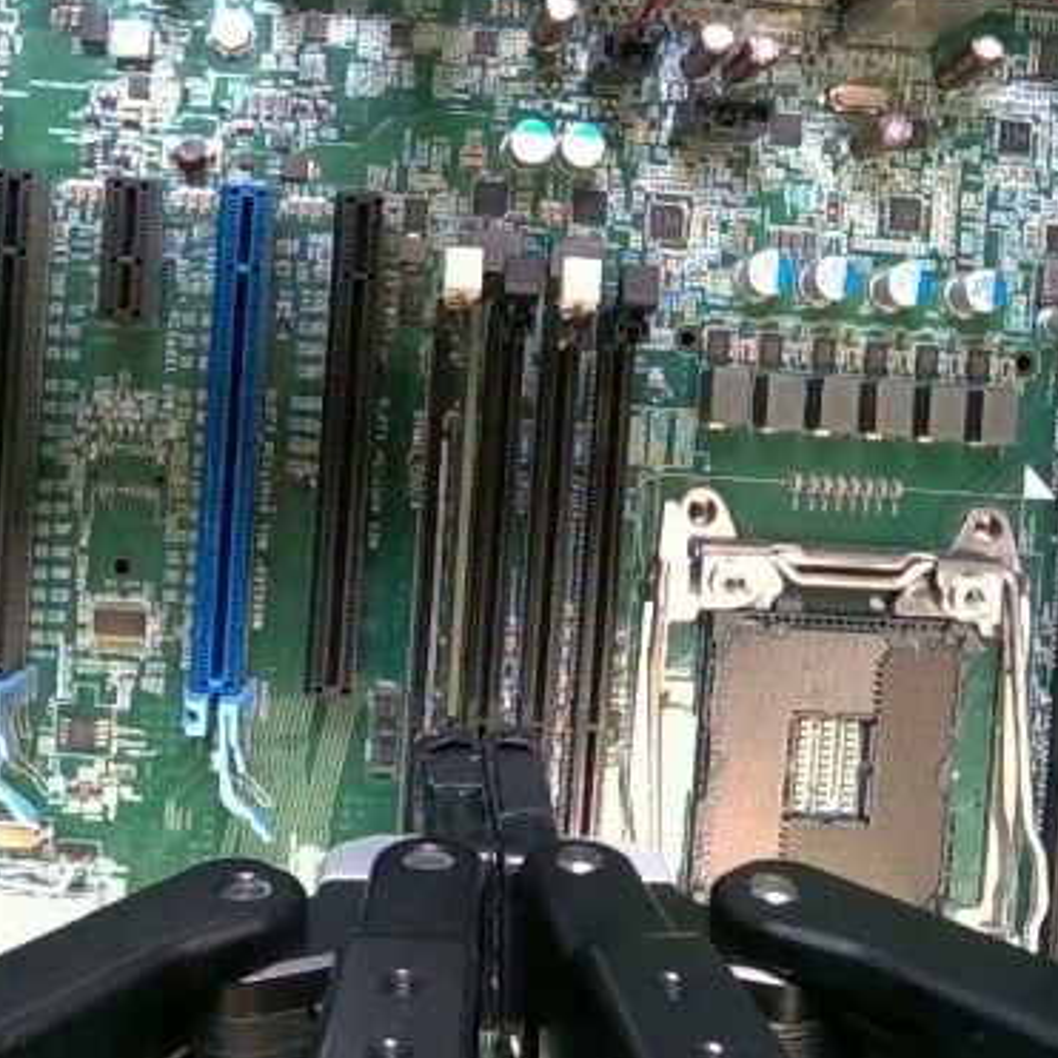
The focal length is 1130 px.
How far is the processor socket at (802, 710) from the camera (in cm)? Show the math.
Physical span ≈ 7.6 cm
Edges: (637, 697), (1029, 728)
Span in pixels = √((1029 - 637)² + (728 - 697)²) = 393 px
Depth = focal length · physical span / span in pixels = 1130 · 7.6 / 393 = 21.9 cm
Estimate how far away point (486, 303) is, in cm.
20.2
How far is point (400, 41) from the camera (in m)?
0.208
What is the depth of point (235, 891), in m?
0.102
